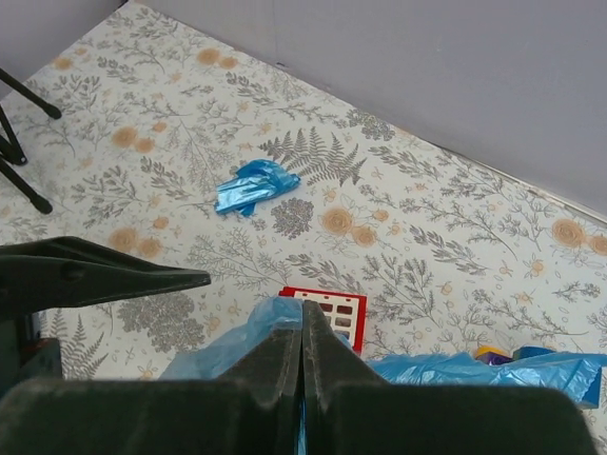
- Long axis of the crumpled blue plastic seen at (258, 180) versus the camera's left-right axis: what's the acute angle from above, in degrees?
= 26
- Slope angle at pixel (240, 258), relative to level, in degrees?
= 0
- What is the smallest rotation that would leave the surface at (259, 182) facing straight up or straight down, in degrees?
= 33
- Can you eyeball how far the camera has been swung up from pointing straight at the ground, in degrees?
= 29
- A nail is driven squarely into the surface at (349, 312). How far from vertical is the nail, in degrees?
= 1
